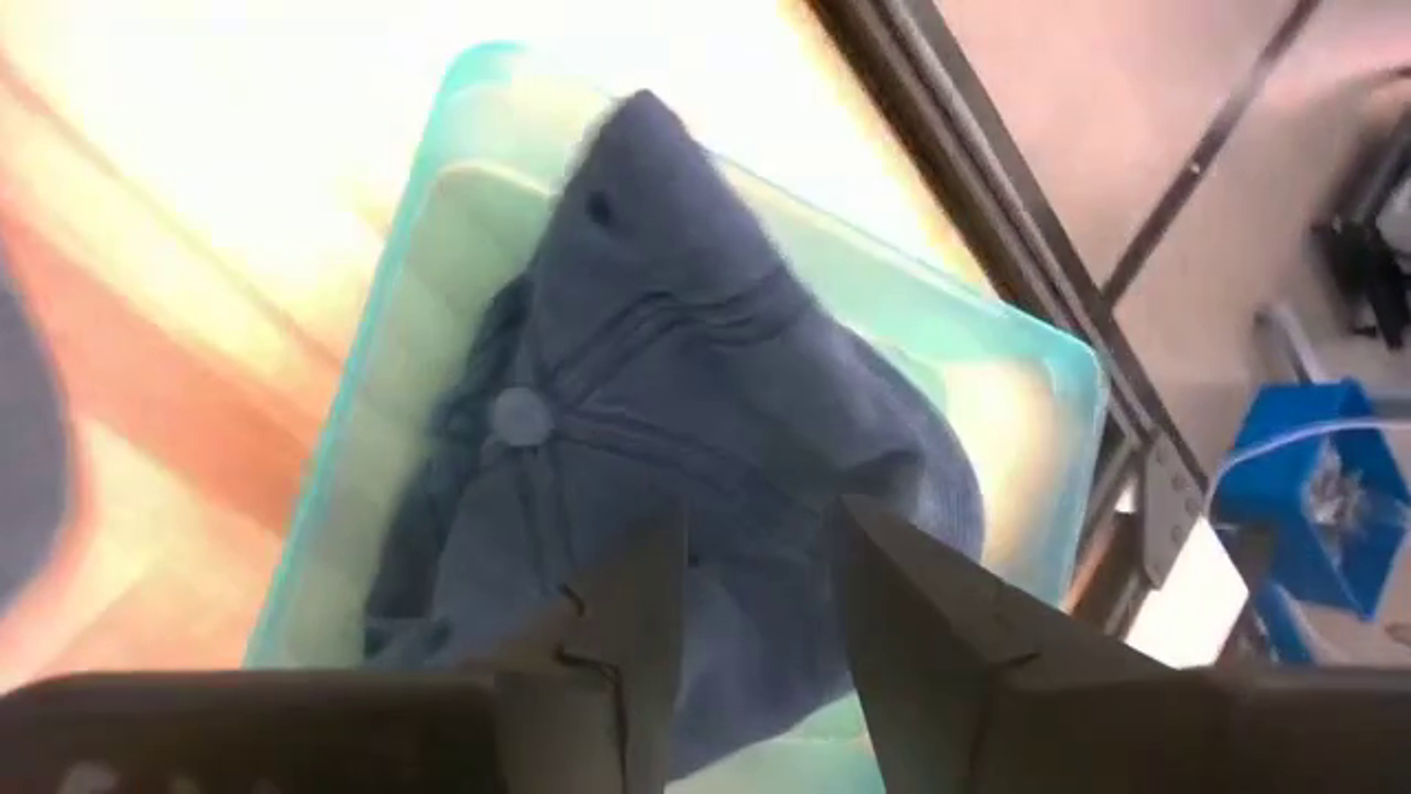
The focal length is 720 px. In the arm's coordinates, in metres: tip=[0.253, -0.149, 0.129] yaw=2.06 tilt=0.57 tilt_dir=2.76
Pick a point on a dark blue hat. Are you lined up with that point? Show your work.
Dark blue hat: at (664, 398)
Spot straight below the gripper: (578, 463)
Error right in the image ≈ 0.020 m
Error up in the image ≈ 0.019 m
Image right, in the arm's axes = (cos(yaw), sin(yaw)) = (cos(2.06), sin(2.06)) = (-0.470, 0.883)
Image up, in the arm's axes = (-sin(yaw), cos(yaw)) = (-0.883, -0.470)
Move = error right × image right + error up × image up = 0.020 × (-0.470, 0.883) + 0.019 × (-0.883, -0.470) = (-0.026, 0.009) m
Goal = tip + move = (0.253, -0.149) + (-0.026, 0.009) = (0.227, -0.140) m
Length of the move = √((-0.026)² + 0.009²) = 0.028 m
Lined up (within 0.02 m)? 0.028 ≥ 0.02, so no
